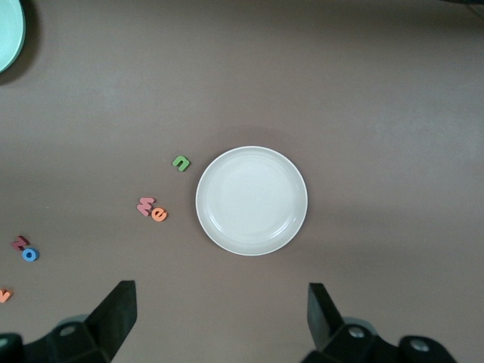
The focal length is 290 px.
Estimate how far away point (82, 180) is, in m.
0.54
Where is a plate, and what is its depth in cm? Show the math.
Position in the image: (251, 200)
Edge pixels: (196, 200), (307, 200)
Size in pixels = 307 − 196 = 111 px
True size ≈ 19.8 cm
Distance = focal length × true size ÷ size in pixels = 290 × 19.8 ÷ 111 = 51.7 cm
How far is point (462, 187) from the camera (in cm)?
54.2
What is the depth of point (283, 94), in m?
0.52
